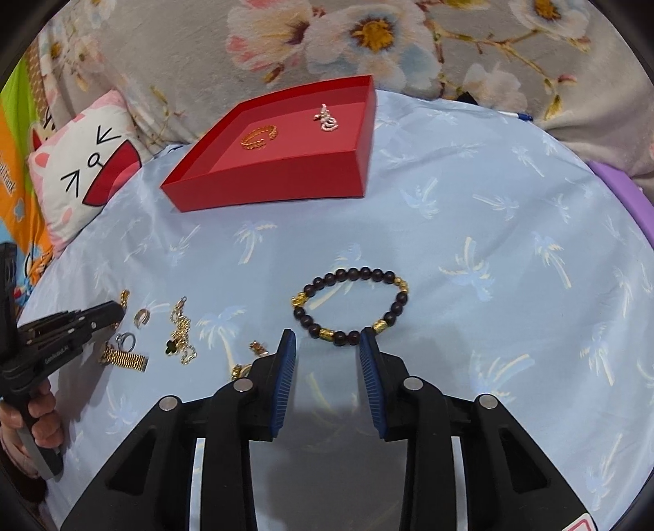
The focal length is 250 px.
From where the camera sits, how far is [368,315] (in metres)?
0.150

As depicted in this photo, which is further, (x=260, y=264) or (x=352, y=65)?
(x=352, y=65)

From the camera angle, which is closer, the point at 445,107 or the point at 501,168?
the point at 501,168

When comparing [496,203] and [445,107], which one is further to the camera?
[445,107]

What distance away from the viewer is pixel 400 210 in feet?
0.670

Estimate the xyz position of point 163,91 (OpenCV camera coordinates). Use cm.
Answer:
(-37.7, -41.7, 36.6)

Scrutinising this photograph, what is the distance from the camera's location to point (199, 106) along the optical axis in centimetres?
41.5

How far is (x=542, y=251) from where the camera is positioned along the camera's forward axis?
151 mm

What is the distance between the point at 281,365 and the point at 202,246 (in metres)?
0.178

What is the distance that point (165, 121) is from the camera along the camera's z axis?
17.55 inches

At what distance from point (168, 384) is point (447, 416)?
0.551 ft

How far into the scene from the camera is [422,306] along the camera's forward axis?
0.146 m

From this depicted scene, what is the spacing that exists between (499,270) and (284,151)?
0.280 meters

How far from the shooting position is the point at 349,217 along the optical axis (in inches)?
8.19

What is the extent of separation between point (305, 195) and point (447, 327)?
16.6cm

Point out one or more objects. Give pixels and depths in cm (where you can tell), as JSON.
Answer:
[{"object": "dark bead bracelet", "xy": [352, 304]}, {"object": "red box", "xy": [262, 184], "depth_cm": 22.3}, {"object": "gold bangle", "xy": [258, 138]}, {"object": "silver ring", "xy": [126, 341]}, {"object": "gold mesh band", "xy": [125, 362]}, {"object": "cat-face cushion", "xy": [82, 180]}]

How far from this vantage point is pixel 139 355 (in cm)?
15.0

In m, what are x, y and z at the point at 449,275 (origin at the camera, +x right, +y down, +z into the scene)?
(0.081, 0.000, 0.156)
